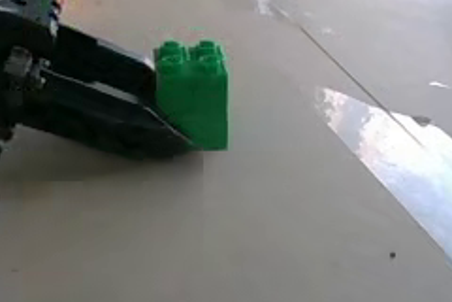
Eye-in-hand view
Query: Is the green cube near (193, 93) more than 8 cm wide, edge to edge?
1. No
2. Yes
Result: 1.
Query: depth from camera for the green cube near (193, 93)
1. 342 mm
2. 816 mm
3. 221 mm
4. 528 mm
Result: 1.
